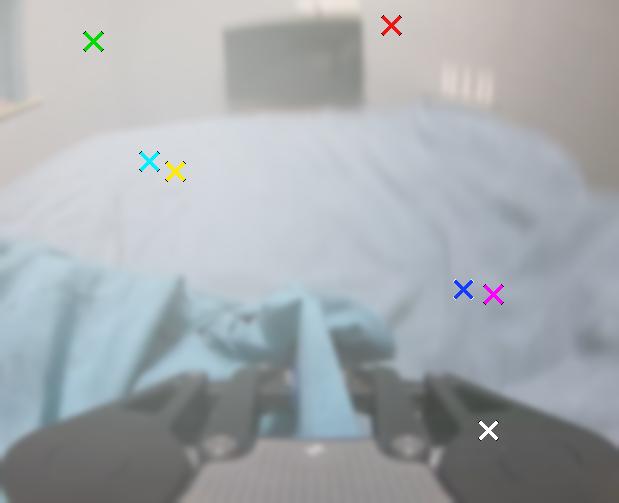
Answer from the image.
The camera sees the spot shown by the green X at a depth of 62.0 inches.
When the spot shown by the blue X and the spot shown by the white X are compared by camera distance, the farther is the spot shown by the blue X.
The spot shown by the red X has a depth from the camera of 55.4 inches.
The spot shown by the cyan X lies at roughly 23.5 inches from the camera.
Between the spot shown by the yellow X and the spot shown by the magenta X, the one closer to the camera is the spot shown by the magenta X.
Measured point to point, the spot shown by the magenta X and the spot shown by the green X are 106.8 inches apart.
